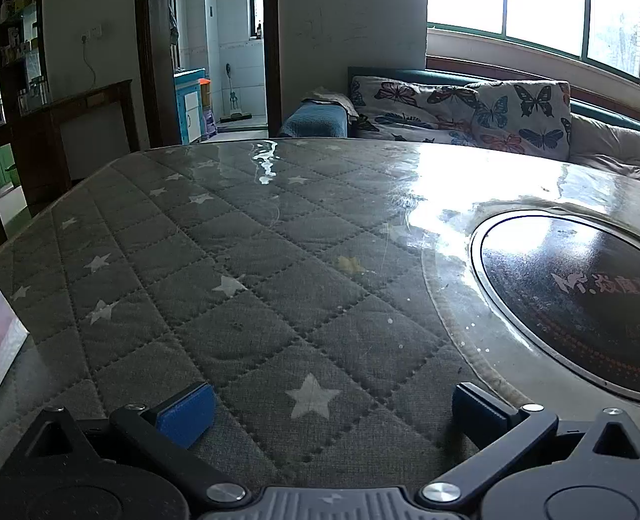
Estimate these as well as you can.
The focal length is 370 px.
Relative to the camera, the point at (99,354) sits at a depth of 0.18 m.
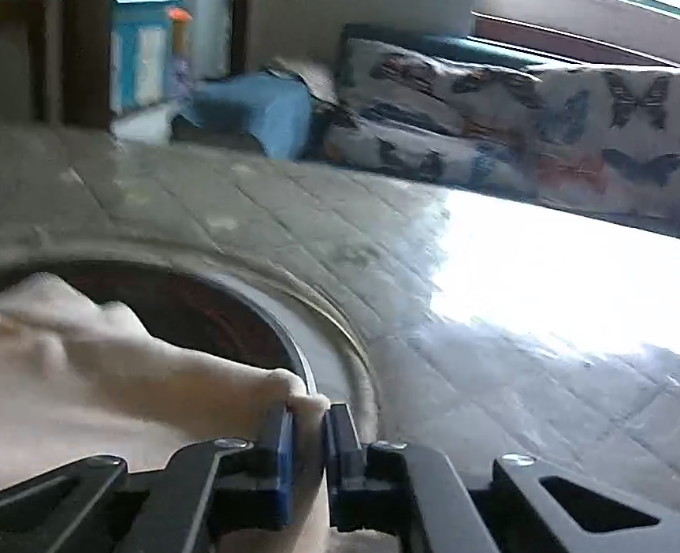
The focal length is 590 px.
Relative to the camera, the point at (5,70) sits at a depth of 2.21 m.
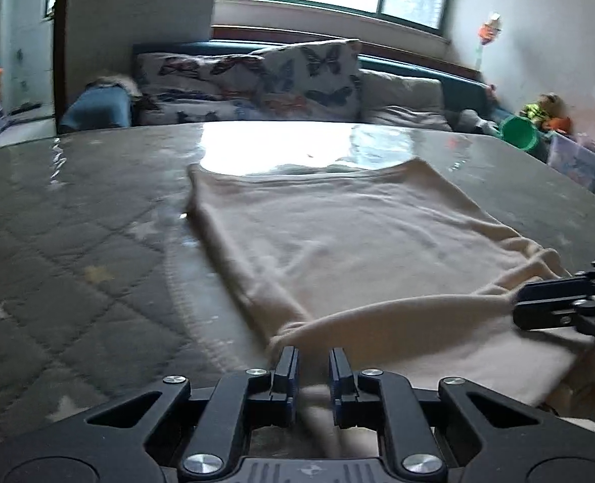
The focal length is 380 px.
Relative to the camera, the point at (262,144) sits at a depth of 0.48 m.
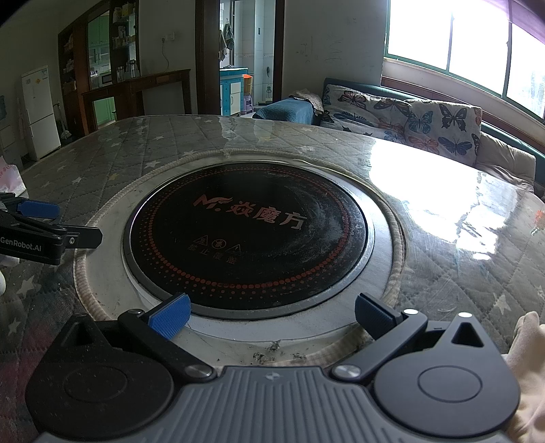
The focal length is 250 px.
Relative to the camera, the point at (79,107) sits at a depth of 2.82 m.
